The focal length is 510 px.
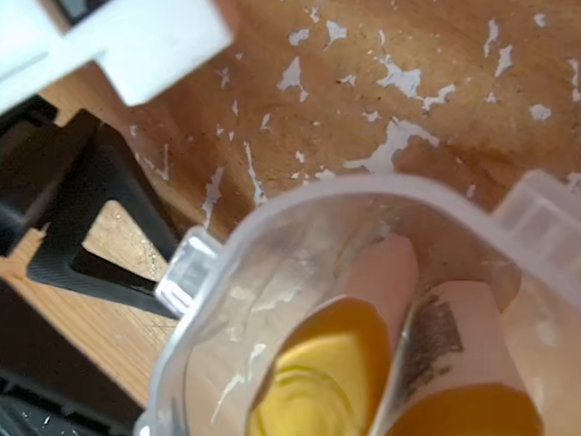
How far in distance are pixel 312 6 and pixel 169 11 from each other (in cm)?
12.1

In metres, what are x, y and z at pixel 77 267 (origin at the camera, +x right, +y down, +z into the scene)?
(-0.084, 0.018, 0.191)

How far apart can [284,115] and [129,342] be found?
0.435ft

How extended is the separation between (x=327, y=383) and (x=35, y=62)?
3.50 inches

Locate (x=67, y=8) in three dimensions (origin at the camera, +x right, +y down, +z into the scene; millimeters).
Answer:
(-49, -42, 108)

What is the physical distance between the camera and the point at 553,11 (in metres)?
0.195

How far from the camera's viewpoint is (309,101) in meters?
0.221

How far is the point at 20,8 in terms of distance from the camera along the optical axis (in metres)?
0.107

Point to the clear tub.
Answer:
(562, 227)

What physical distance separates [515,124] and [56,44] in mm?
161

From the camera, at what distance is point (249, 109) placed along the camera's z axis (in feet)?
0.750

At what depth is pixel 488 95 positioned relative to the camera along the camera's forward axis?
20.2cm

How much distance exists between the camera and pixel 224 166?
0.767ft

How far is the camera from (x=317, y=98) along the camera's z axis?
220mm

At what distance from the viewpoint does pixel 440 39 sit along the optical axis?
0.206 meters
